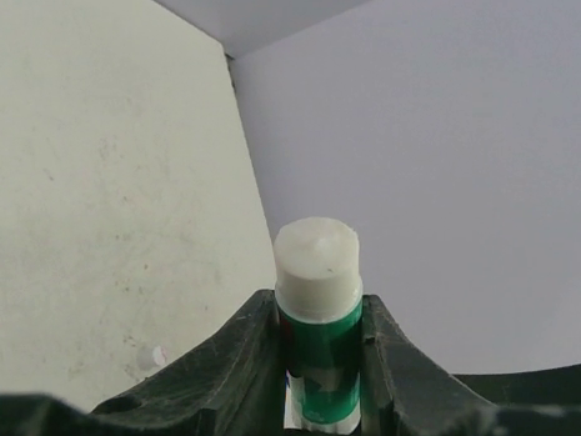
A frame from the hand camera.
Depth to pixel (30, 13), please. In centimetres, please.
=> 54.2 cm.
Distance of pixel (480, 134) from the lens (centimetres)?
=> 81.1 cm.
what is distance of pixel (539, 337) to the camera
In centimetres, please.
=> 76.0 cm.
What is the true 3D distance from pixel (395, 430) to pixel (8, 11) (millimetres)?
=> 567 mm.
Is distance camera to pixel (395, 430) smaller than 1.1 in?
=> No.
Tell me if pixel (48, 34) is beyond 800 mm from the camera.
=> No.
